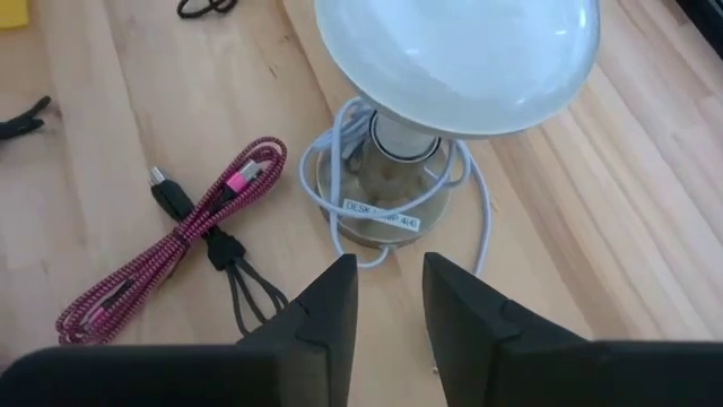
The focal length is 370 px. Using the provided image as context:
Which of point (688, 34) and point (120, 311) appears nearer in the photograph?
point (120, 311)

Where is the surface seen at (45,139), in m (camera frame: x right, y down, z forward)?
(-0.220, -0.047, 0.253)

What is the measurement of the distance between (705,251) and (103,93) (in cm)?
48.8

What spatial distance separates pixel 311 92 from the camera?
29.2 centimetres

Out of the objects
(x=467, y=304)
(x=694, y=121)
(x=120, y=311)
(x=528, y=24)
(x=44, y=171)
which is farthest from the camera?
(x=694, y=121)

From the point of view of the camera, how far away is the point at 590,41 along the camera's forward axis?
118mm

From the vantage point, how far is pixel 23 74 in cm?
26.6

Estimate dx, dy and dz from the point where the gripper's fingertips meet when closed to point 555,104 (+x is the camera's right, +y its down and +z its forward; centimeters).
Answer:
(5.0, -5.0, 0.3)

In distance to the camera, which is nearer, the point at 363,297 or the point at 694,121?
the point at 363,297

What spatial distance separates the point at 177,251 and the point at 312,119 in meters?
0.14

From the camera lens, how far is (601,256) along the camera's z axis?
282mm

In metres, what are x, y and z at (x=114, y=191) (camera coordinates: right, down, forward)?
(-0.167, -0.010, 0.248)

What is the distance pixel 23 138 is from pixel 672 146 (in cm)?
51.8

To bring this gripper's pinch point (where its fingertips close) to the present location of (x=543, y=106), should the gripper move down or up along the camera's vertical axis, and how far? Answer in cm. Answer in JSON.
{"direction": "up", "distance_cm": 4.9}

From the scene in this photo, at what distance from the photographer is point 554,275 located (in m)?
0.27

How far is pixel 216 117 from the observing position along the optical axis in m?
0.28

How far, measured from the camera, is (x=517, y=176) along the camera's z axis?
0.959 feet

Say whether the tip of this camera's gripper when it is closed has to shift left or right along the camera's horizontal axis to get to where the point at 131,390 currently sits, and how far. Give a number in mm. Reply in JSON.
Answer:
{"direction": "left", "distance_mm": 33}

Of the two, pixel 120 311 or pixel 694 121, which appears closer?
pixel 120 311

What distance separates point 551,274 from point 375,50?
0.775 feet

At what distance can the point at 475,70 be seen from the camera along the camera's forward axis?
10.6cm

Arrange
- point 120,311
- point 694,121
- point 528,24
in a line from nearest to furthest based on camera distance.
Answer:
point 528,24 < point 120,311 < point 694,121

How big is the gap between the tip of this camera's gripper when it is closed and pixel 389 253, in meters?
0.15

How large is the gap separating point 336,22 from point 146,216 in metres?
0.20

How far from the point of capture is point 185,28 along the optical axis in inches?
11.65

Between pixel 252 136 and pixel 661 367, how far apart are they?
0.27 metres

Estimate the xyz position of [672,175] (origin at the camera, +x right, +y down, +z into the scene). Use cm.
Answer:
(27.1, -2.6, 31.4)
